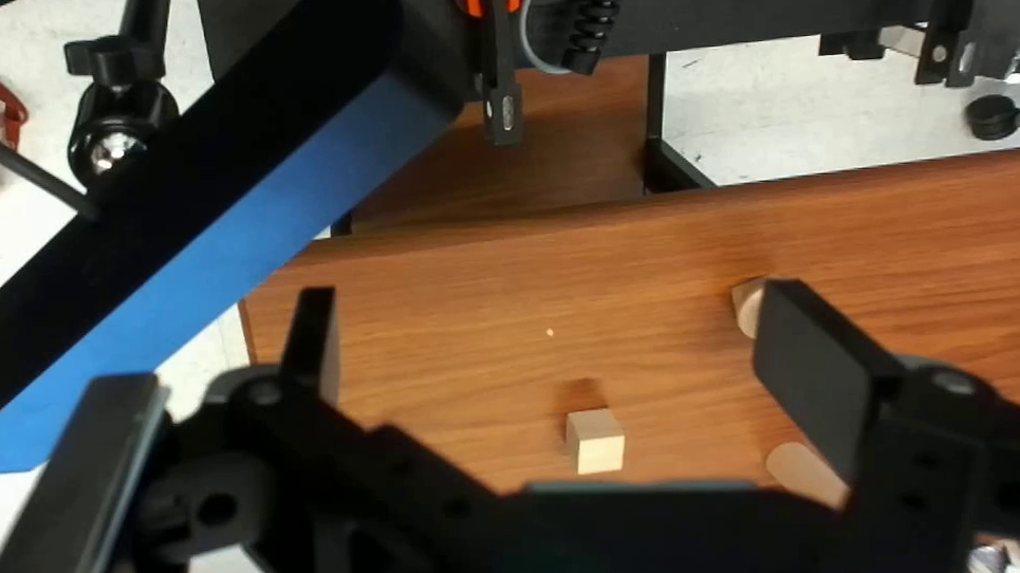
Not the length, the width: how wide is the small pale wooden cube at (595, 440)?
Just about 1.5 inches.
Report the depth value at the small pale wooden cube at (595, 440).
Maybe 20.4 inches.
